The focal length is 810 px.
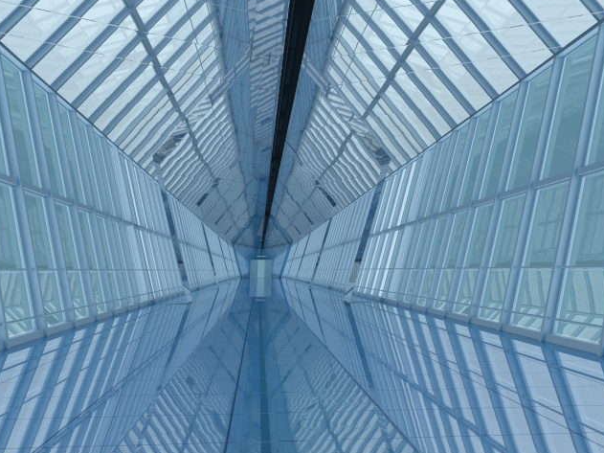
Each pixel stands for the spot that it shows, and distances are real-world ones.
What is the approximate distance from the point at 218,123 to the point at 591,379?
10.9 m

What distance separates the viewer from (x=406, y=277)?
23489 mm

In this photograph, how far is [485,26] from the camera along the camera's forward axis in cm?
1066

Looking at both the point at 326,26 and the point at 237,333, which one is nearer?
the point at 326,26

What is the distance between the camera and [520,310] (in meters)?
27.9

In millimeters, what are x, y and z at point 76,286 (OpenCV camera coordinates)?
(-7002, 1687, 27349)

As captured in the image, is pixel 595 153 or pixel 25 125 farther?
pixel 595 153

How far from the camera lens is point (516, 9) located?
394 inches

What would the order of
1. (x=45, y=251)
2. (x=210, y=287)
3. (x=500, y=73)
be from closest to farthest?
(x=500, y=73) < (x=45, y=251) < (x=210, y=287)

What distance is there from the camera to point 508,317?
13.5 m

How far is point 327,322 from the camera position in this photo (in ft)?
52.4

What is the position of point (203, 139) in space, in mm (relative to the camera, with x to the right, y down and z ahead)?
(-2371, -2069, 19846)

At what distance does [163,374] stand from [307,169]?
16.5m

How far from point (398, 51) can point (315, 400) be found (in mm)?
6014

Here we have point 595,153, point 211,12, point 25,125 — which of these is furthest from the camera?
point 595,153

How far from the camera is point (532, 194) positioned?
535 inches

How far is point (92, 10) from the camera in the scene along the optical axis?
10143mm

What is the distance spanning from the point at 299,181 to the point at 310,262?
36.5 meters

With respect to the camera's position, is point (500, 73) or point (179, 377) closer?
point (179, 377)

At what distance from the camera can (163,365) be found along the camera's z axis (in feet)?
29.7

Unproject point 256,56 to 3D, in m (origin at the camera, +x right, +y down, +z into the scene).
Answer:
(-0.63, -2.23, 10.77)

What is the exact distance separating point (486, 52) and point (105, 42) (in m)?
5.81

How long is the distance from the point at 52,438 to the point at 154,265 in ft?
67.5
